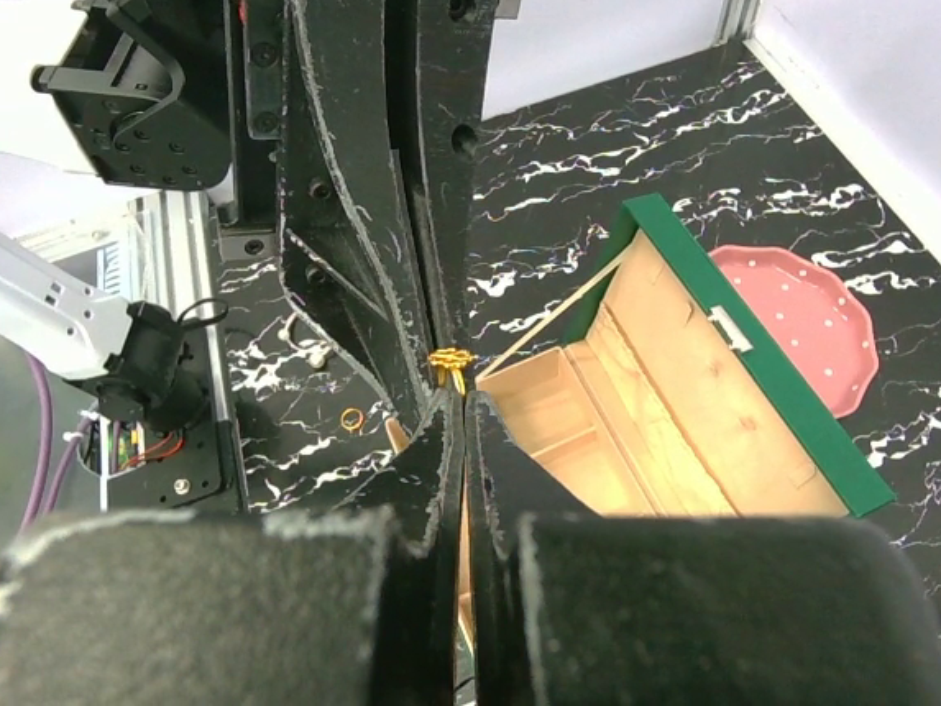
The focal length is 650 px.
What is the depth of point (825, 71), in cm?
73.6
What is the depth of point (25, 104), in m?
0.257
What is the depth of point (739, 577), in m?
0.032
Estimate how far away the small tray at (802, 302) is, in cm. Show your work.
Real span ~ 16.4 cm
Opposite edges: (760, 248), (868, 387)
Span in pixels = sqrt((868 - 760)**2 + (387 - 248)**2) = 176 px
Distance from the camera = focal length * real span / span in pixels = 650 * 16.4 / 176 = 60.6 cm
